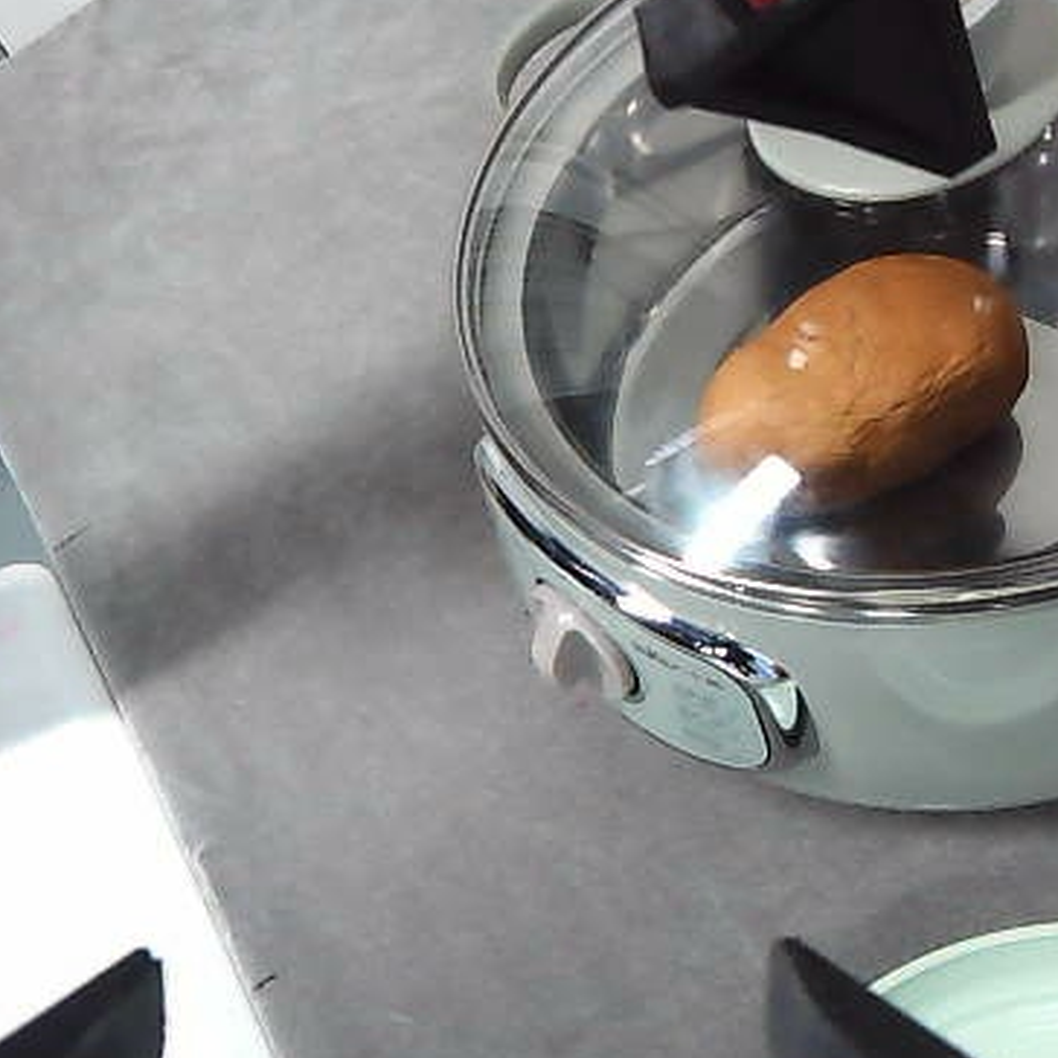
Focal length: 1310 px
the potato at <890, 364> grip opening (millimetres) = 81
